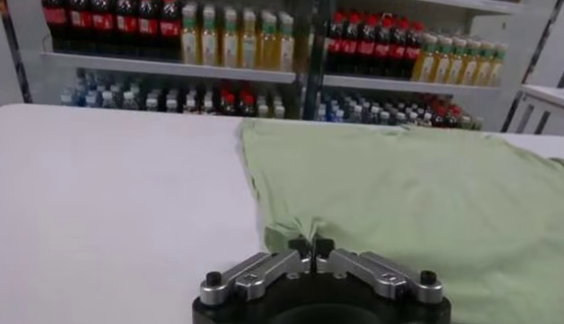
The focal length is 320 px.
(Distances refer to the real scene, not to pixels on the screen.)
[INFO] distance between point (524, 190) and point (274, 186): 0.39m
[INFO] depth to point (359, 245): 0.33m
[INFO] distance camera to point (265, 154): 0.48m
